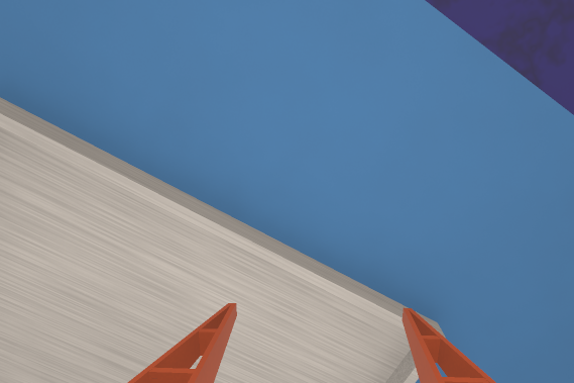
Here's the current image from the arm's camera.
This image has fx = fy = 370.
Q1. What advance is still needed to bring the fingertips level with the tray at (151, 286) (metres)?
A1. 0.051 metres

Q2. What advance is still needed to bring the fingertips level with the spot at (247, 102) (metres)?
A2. 0.055 metres

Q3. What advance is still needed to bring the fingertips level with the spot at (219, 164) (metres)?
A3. 0.055 metres

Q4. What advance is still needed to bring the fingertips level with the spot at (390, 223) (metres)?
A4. 0.058 metres

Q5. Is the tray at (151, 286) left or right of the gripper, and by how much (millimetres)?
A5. 91 millimetres left

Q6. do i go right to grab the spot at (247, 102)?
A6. No

